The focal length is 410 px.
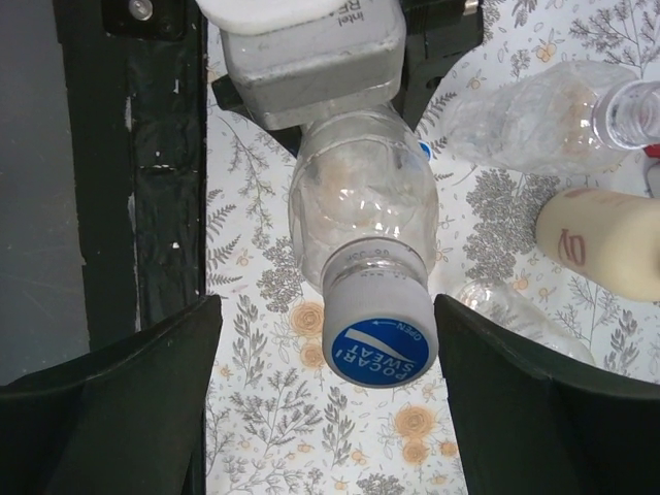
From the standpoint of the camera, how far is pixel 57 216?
1.293 feet

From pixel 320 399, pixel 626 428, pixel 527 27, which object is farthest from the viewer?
pixel 320 399

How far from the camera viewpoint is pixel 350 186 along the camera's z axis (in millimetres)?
136

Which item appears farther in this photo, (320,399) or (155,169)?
(320,399)

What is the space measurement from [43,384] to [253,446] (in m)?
0.445

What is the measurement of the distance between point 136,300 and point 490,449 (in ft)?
1.310

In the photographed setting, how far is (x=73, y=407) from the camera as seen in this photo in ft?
0.212

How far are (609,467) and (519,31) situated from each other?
0.393 metres

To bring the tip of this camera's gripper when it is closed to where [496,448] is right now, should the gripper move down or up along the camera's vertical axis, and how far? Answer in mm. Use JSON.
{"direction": "down", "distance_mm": 26}

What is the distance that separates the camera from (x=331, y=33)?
8.9cm

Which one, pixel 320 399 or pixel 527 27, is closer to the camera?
pixel 527 27

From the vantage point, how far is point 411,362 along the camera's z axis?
103mm

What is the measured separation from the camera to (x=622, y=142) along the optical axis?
19.0 cm

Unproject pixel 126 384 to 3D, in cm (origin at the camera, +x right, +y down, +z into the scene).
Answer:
(-4.1, 2.7, 8.1)

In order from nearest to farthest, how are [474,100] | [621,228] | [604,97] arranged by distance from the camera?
[604,97]
[621,228]
[474,100]

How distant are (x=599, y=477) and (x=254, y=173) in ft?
1.178

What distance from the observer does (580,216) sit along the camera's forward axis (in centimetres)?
33.2

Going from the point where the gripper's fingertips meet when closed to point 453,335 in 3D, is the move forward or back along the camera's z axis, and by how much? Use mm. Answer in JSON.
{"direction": "back", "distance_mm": 24}

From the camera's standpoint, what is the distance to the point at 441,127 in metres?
0.375

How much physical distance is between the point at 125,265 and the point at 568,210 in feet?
1.383

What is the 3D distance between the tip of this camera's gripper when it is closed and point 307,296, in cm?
27.0

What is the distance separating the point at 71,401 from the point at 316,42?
0.276ft

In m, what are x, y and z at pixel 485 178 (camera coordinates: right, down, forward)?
(0.148, -0.070, 0.387)

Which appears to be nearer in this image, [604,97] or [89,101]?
[604,97]

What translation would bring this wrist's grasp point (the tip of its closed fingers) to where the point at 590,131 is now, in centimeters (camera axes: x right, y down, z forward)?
(13.1, -7.9, 5.0)

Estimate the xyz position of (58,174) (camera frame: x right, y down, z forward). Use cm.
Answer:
(-26.1, -7.4, 38.4)

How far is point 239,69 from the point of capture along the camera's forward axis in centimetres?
9.1
